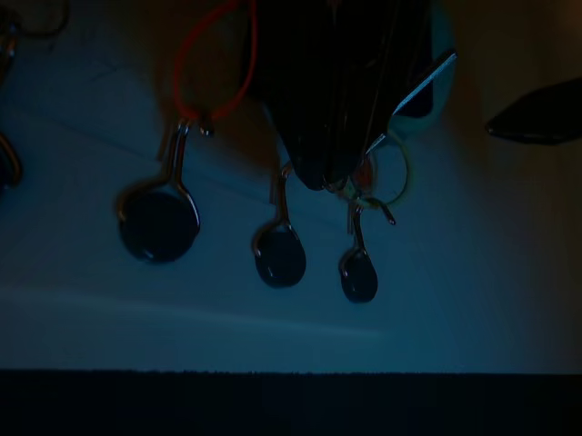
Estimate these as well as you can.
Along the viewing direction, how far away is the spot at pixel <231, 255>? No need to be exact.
0.10 meters
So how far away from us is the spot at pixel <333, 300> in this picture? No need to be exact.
0.12 meters
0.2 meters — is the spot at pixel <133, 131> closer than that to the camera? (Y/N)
Y
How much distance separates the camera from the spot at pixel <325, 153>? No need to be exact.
0.08 meters
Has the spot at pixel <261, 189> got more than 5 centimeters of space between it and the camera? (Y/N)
Y
